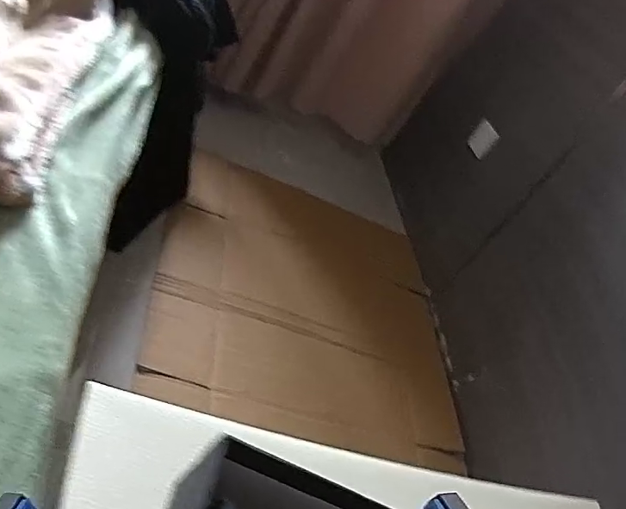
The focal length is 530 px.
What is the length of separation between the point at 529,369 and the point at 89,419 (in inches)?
36.57

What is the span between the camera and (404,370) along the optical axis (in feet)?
3.64

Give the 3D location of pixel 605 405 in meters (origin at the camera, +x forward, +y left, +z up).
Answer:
(0.783, -0.510, -0.227)

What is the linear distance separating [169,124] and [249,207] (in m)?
0.42

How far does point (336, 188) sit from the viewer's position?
1520 mm

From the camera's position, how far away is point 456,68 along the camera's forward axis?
1.56 m

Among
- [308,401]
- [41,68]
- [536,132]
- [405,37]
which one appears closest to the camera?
[41,68]

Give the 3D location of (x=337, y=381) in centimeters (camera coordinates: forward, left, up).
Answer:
(98.6, -4.8, -23.8)

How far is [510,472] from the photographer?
0.91 metres

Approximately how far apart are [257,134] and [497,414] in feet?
3.26

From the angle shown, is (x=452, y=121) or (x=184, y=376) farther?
(x=452, y=121)

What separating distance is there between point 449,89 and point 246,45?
61.7 centimetres

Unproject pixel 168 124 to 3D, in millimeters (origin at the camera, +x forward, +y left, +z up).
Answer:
(827, 227, 218)

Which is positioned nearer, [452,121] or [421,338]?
[421,338]

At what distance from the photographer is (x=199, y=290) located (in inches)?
38.13

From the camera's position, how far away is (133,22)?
0.58 metres

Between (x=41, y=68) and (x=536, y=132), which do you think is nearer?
(x=41, y=68)

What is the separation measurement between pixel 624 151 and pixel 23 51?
101.5 cm

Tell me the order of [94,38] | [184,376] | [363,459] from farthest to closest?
1. [184,376]
2. [94,38]
3. [363,459]

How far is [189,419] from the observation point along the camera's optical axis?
0.26 meters

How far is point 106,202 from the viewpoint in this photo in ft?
1.22

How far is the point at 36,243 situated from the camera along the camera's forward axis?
29.2cm

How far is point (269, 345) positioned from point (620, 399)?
0.64m
